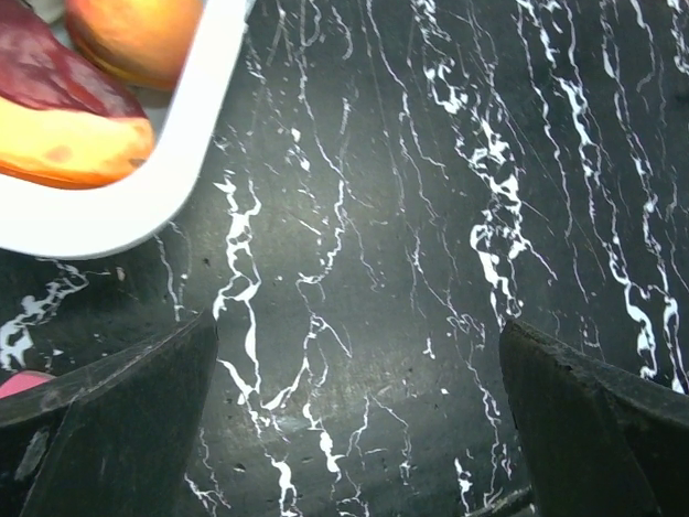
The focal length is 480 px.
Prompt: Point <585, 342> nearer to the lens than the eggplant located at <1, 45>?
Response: no

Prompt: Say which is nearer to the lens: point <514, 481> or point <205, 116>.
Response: point <205, 116>

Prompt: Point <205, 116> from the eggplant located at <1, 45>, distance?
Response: around 114 mm

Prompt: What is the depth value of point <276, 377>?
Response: around 319 mm

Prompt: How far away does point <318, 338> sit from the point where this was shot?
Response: around 330 mm

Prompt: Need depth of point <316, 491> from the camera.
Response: around 321 mm

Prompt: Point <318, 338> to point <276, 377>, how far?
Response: around 38 mm

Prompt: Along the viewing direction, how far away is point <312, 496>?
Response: around 320 mm

